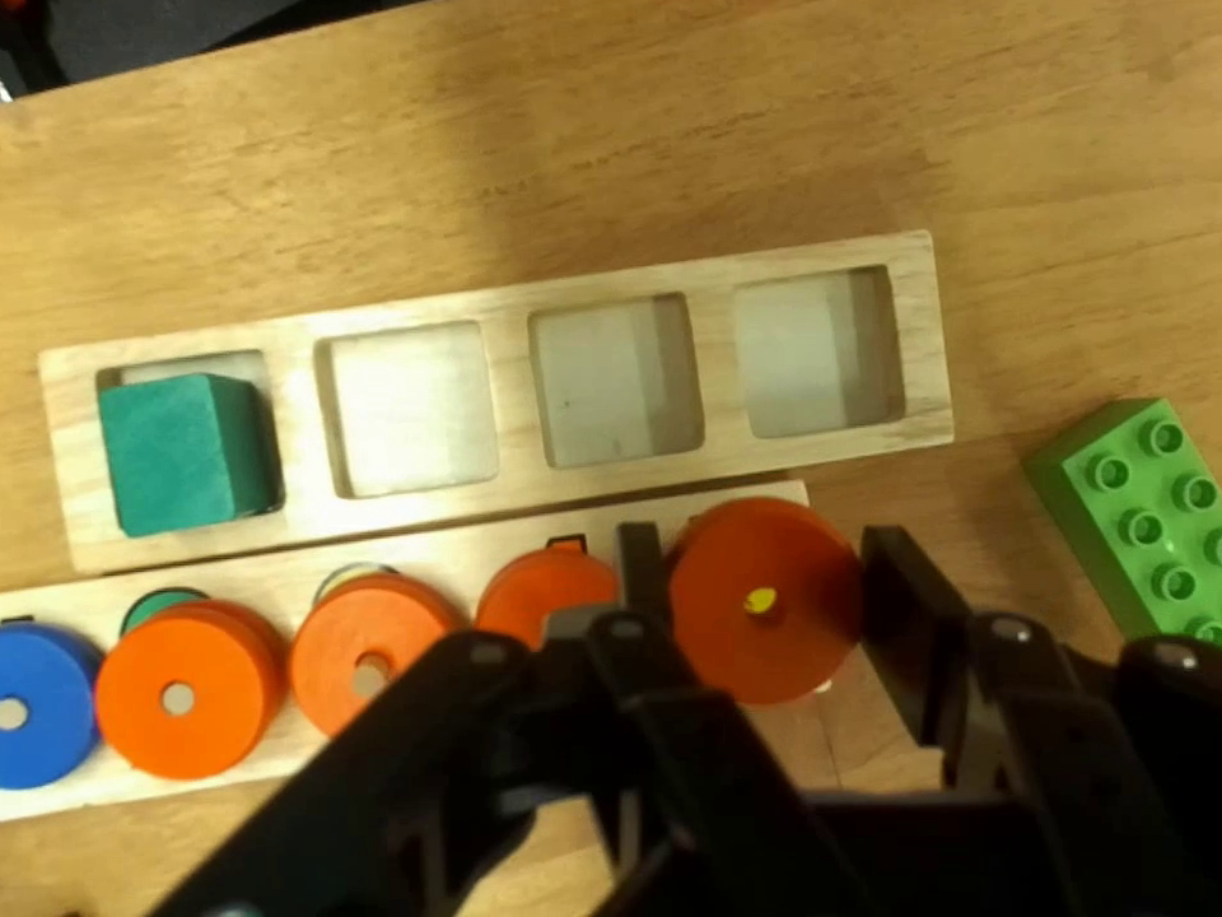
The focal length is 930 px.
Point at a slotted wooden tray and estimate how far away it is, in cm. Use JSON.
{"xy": [511, 383], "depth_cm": 22.3}
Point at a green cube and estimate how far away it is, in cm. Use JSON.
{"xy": [176, 452], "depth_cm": 19.5}
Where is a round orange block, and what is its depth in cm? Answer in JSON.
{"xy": [765, 656], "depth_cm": 15.4}
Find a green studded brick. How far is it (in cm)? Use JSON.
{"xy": [1157, 521], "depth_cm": 22.1}
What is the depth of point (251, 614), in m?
0.22
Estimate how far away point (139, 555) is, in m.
0.22
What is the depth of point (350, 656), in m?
0.20
